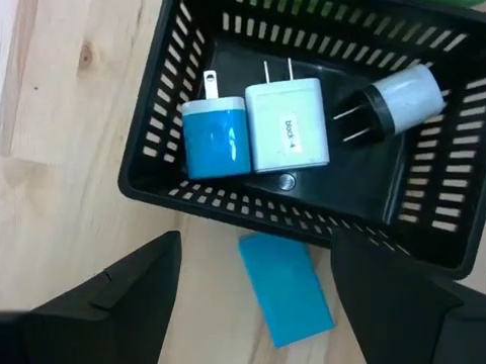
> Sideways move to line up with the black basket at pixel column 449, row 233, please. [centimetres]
8.9 centimetres to the right
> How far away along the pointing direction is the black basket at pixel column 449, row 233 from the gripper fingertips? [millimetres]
34 millimetres
